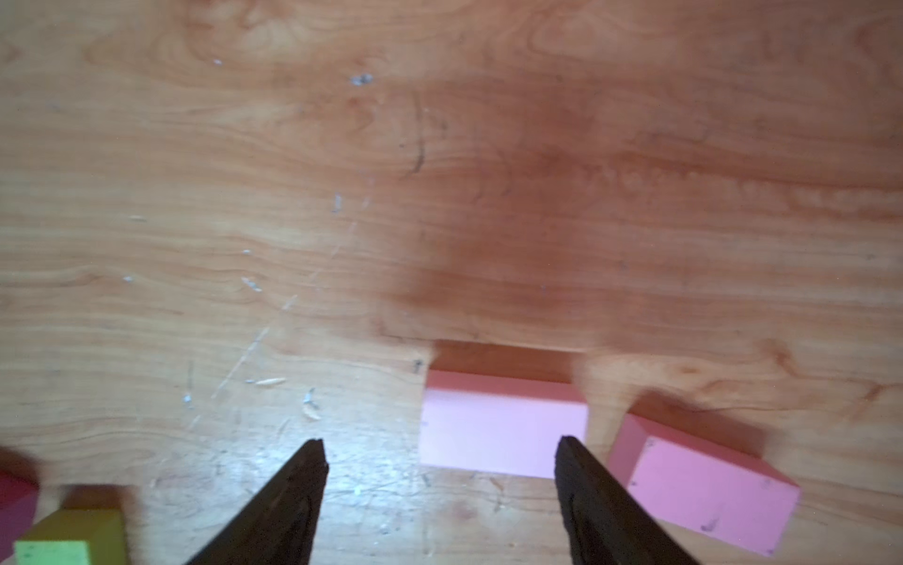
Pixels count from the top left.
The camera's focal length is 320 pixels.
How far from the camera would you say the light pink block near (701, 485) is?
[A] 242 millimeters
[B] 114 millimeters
B
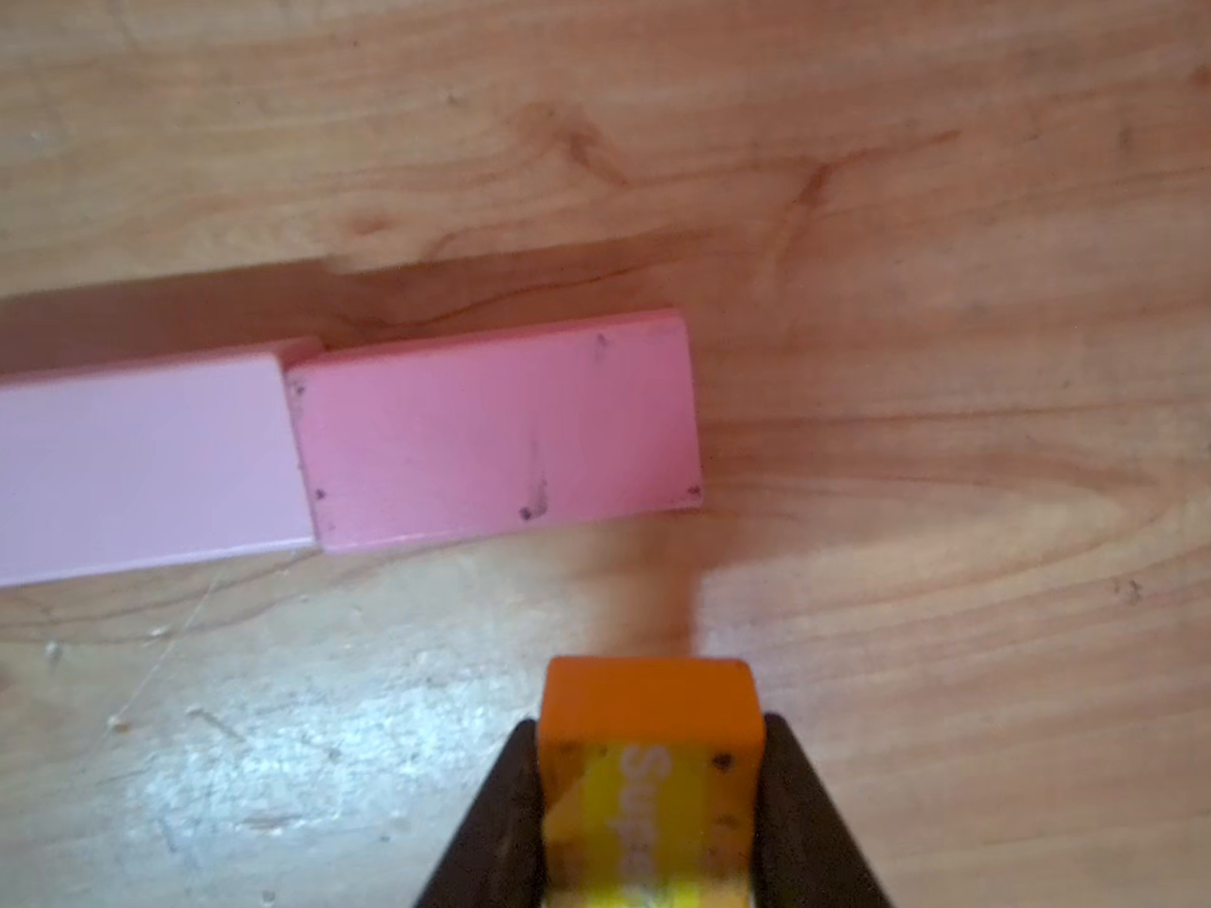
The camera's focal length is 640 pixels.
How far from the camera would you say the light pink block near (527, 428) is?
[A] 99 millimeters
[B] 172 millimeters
A
